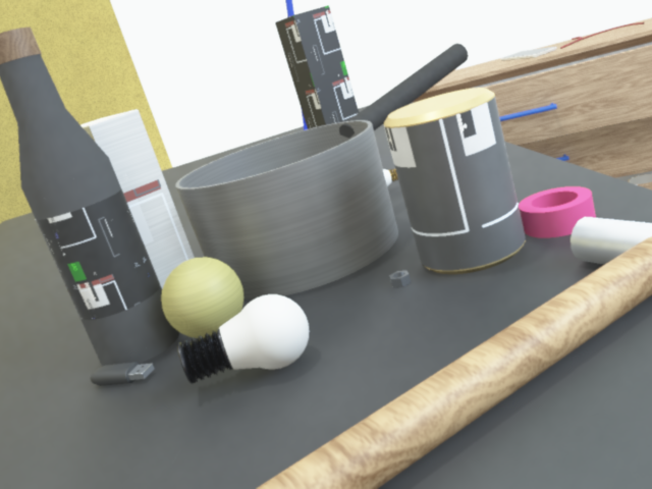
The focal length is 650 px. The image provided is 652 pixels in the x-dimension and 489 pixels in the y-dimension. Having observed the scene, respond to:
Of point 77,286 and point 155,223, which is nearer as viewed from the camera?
point 77,286

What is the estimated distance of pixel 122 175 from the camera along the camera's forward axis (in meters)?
0.477

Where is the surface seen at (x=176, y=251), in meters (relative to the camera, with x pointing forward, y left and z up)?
(0.506, 0.116, -0.005)

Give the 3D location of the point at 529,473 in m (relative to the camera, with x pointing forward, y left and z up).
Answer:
(0.246, -0.077, -0.086)

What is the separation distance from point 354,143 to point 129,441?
10.26 inches

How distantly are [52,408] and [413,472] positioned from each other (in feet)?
0.886

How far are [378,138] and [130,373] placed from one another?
67.9 centimetres

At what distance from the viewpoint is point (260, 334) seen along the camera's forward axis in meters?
0.363

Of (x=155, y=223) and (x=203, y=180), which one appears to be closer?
(x=155, y=223)

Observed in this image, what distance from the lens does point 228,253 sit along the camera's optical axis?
0.499 metres

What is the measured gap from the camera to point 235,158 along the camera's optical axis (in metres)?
0.614

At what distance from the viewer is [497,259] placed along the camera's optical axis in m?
0.427

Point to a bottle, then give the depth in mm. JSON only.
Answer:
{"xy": [82, 211], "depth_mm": 422}

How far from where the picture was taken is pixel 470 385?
274 mm

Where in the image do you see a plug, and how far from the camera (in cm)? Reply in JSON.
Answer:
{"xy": [120, 373], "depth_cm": 42.5}

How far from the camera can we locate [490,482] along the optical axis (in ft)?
0.811

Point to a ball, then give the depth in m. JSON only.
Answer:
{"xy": [201, 296], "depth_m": 0.429}

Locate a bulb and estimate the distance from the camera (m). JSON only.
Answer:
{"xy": [249, 340], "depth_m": 0.366}

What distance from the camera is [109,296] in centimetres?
43.9

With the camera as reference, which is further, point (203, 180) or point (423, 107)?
point (203, 180)

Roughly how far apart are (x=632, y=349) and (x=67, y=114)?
1.189 ft
